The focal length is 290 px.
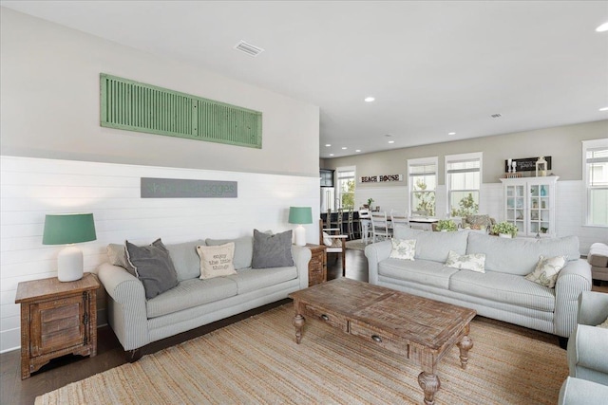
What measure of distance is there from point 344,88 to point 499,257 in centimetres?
304

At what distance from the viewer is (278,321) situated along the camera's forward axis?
3.18 metres

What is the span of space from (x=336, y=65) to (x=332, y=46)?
19.4 inches

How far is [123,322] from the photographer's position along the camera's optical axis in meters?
2.39

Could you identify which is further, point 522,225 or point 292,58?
point 522,225

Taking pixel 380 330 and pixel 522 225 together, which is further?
pixel 522 225

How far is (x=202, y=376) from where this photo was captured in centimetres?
222

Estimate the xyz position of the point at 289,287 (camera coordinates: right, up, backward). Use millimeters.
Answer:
(-183, -1064, -3672)

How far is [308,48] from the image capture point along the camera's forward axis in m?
3.21

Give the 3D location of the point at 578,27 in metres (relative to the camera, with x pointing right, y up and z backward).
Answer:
(2.60, 1.66, -2.80)

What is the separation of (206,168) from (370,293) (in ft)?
8.51

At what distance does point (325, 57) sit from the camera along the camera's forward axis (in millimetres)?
3404

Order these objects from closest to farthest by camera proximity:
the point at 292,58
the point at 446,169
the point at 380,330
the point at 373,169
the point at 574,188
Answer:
the point at 380,330
the point at 292,58
the point at 574,188
the point at 446,169
the point at 373,169

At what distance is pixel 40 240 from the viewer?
107 inches

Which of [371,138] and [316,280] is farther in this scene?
[371,138]

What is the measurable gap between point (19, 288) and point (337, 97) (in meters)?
4.44

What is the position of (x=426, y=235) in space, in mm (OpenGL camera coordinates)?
(1740, -474, -4203)

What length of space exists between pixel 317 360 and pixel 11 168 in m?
3.10

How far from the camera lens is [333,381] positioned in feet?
7.06

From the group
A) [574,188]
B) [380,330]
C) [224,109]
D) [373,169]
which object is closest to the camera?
[380,330]

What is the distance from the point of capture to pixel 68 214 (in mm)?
2482

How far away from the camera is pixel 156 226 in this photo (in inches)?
135

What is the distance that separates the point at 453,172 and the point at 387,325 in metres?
7.44
